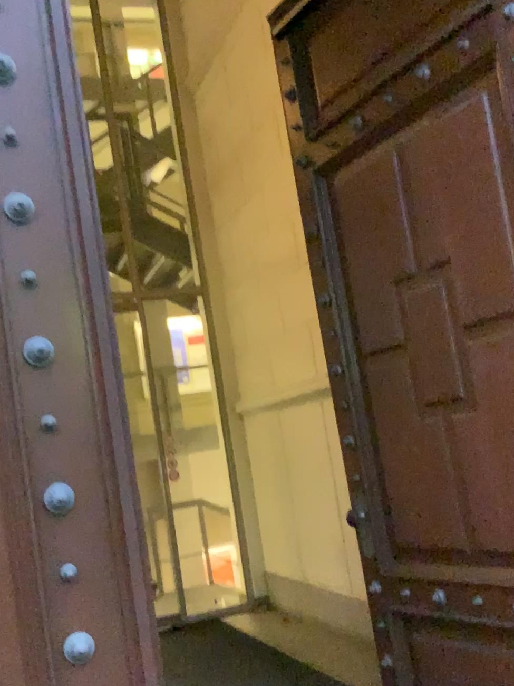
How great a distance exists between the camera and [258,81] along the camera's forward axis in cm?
395

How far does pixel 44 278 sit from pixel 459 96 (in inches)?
65.8

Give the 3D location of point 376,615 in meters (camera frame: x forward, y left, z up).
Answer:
(3.42, -0.49, -1.12)

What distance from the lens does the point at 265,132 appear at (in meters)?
4.03

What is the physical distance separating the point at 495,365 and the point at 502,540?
59 centimetres

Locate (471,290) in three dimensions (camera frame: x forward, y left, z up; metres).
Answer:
(2.85, -0.73, 0.18)

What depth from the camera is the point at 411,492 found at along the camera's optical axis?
10.5 feet

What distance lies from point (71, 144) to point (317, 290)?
1919 millimetres

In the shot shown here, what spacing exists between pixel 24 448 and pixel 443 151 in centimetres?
184

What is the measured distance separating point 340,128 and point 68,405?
6.70 ft

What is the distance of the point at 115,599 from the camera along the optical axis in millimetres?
1740

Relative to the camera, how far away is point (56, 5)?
6.21 ft

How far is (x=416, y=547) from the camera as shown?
322 centimetres

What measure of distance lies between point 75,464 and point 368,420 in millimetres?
1841

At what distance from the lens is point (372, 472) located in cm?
337

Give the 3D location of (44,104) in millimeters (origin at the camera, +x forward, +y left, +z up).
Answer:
(1837, 458, 513)

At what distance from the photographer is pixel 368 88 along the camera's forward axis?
10.5 feet

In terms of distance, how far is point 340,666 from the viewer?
472 cm
